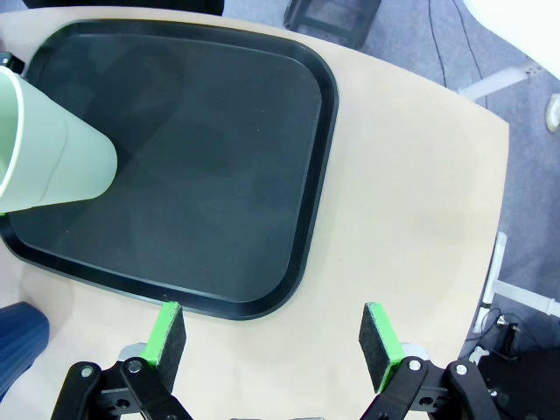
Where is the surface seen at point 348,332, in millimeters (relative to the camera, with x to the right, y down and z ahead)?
(71, 119, 309)

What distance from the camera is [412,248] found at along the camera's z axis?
311 millimetres

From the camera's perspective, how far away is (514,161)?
49.29 inches

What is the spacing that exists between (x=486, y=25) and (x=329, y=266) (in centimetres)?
39.7

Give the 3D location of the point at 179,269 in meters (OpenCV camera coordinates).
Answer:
(-0.095, 0.050, 0.285)

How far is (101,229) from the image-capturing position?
27.5 centimetres

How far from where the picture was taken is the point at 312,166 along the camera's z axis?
0.287m

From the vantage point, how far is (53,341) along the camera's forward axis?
0.278m

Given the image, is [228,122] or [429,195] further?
[429,195]

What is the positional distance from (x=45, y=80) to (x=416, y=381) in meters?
0.408

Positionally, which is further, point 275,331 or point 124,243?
point 275,331

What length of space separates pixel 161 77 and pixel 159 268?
18.5 centimetres

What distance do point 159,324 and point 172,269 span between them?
17.9cm

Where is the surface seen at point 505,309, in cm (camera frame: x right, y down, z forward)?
(112.3, 46.2, 125.2)

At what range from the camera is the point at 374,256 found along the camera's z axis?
307mm

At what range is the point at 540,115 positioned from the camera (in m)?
1.256

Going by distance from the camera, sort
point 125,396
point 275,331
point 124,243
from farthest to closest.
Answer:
point 275,331, point 124,243, point 125,396

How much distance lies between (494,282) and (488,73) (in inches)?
39.91

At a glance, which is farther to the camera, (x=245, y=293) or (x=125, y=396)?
(x=245, y=293)

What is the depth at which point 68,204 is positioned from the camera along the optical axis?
0.885ft

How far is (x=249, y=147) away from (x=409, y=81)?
188 mm

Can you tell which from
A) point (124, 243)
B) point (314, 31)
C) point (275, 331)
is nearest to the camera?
point (124, 243)

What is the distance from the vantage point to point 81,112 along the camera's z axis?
0.267 meters
